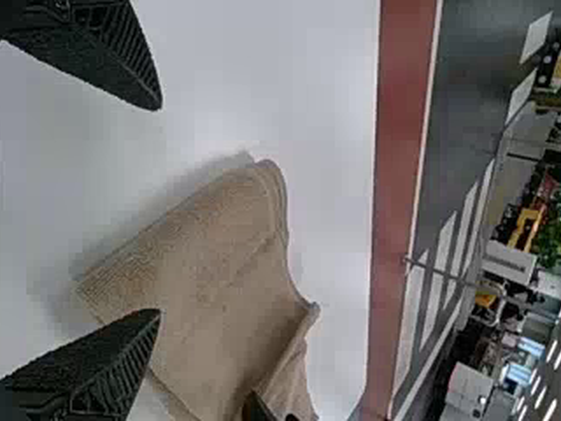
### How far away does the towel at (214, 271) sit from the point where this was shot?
31cm

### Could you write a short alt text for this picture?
A robot gripper hovers over a folded tan cloth on a white table, with a busy indoor space in the background.

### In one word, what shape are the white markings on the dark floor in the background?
Rectangular

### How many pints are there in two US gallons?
There are 16 US pints in two US gallons.

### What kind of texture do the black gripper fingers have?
Ridged, with parallel grooves

